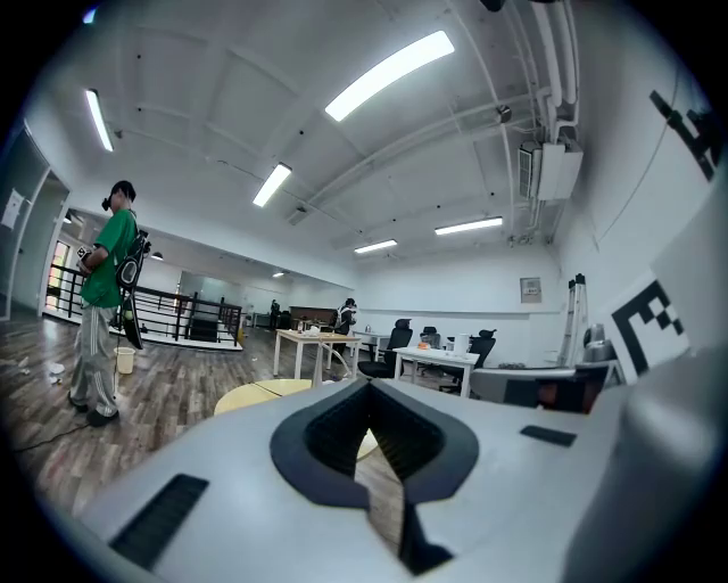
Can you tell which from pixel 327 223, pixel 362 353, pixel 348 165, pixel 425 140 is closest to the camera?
pixel 425 140

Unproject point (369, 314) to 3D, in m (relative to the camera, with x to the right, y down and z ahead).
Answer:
(0.060, 0.714, 5.560)

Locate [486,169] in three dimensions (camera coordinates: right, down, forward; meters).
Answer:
(1.885, -1.968, 2.048)

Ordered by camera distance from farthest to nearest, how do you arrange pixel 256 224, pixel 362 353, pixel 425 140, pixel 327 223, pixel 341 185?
1. pixel 362 353
2. pixel 327 223
3. pixel 256 224
4. pixel 341 185
5. pixel 425 140

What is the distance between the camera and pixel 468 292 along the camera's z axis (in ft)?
12.440

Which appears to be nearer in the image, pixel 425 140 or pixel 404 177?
pixel 425 140

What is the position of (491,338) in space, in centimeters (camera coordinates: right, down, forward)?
(193.0, 70.9, 227.9)

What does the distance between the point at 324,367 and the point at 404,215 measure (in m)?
3.676

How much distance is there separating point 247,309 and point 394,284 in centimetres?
483.1

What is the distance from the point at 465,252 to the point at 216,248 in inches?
228.43

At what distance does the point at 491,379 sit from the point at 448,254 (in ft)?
15.443

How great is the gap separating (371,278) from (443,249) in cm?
245.0

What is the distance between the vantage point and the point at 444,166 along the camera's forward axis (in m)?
2.248

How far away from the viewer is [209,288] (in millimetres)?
4399

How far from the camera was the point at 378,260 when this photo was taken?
5.685 meters

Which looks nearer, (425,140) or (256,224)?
(425,140)

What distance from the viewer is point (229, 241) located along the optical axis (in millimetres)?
3103

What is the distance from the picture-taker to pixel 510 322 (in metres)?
3.105

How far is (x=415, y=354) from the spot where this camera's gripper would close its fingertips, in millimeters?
1891

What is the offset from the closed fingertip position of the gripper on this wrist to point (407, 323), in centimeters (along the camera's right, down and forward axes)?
(57.9, 39.6, 232.4)

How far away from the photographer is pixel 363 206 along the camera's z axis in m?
3.498

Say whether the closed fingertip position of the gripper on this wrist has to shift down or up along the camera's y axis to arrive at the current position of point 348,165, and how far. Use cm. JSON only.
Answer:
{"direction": "up", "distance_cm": 228.9}

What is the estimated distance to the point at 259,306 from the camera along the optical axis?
530.5cm

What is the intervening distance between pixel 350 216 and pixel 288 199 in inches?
59.37

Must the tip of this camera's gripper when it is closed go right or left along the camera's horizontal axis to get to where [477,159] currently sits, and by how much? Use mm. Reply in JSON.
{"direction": "right", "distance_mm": 1598}

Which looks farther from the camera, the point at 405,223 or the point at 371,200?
the point at 405,223

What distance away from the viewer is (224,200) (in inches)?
114.18
